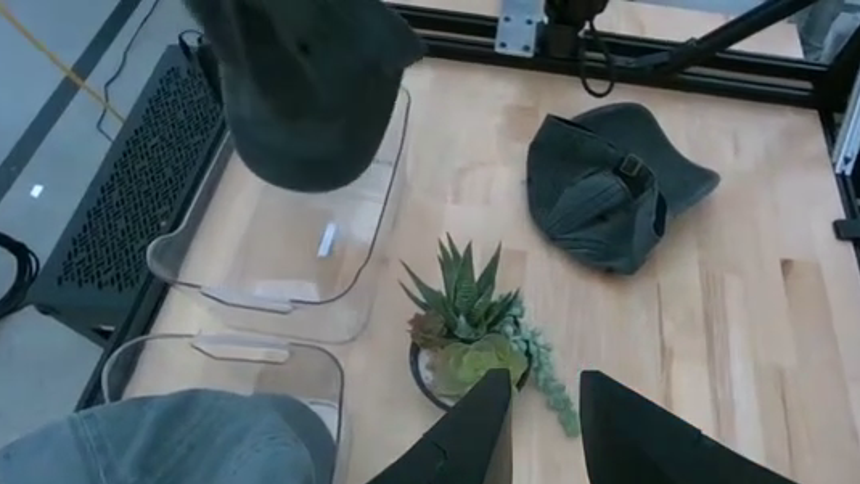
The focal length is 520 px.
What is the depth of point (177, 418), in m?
0.32
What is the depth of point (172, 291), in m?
0.51
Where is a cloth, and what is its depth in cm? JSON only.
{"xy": [195, 444], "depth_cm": 30.3}
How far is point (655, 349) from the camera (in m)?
0.52
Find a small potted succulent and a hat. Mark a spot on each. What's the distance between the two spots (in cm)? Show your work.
Small potted succulent: at (475, 336), depth: about 41.8 cm
Hat: at (613, 182), depth: about 56.7 cm
Offset in the image plane: about 21.3 cm
Depth offset = 56.7 - 41.8 = 14.9 cm
Total distance = sqrt(offset in the image plane^2 + depth offset^2) = sqrt(21.3^2 + 14.9^2) = 26.0 cm
